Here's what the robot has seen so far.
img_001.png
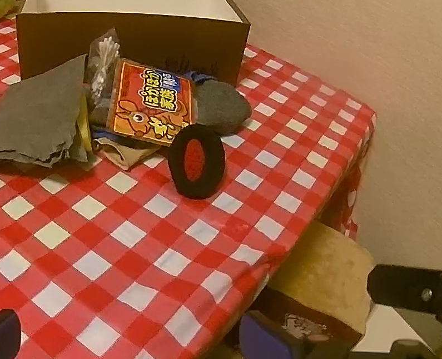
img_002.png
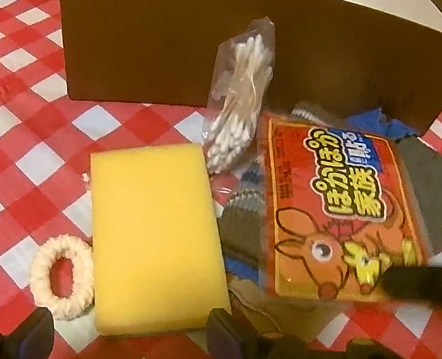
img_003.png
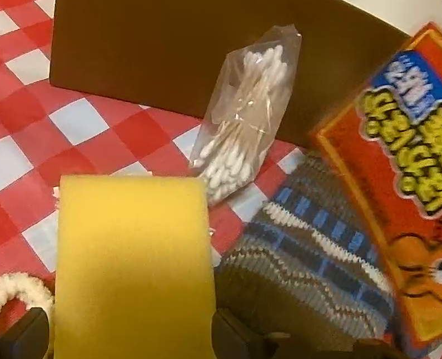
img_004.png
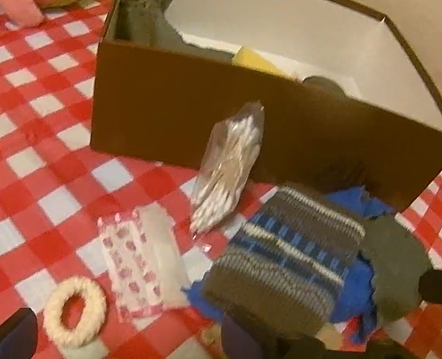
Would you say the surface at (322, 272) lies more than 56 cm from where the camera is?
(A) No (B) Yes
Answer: (A)
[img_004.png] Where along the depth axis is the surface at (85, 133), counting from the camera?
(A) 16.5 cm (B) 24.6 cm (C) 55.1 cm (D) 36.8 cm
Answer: (D)
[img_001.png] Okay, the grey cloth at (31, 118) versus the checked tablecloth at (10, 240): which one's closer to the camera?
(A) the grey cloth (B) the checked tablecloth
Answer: (B)
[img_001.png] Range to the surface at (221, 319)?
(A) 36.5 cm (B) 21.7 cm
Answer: (A)
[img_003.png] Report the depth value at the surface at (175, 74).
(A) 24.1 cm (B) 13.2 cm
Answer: (A)
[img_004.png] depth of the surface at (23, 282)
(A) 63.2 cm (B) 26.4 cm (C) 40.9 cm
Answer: (B)
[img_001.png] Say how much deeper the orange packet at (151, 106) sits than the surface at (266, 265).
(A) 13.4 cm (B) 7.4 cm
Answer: (B)
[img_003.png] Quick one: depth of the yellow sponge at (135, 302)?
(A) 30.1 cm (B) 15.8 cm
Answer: (B)
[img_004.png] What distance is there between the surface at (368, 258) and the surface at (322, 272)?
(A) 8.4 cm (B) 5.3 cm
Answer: (B)
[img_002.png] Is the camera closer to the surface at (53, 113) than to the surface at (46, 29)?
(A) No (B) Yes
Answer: (B)
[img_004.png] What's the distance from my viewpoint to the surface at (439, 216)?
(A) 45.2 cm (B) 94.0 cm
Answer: (A)
